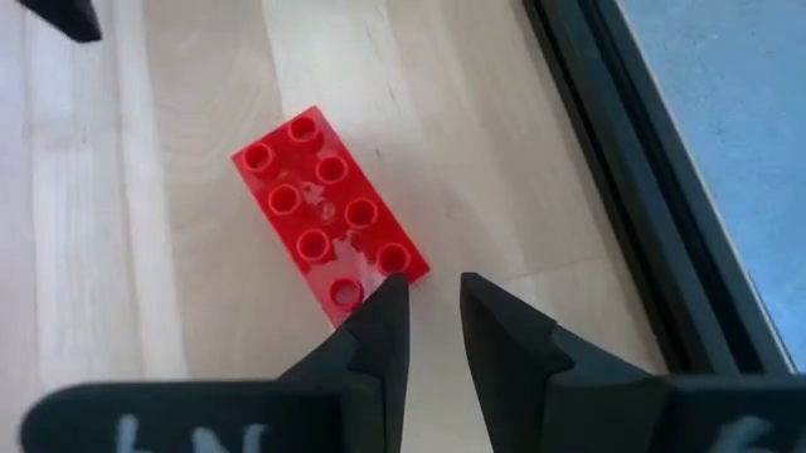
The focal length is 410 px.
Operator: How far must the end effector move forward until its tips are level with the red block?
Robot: 2.0 cm
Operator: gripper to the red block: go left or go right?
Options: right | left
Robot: left
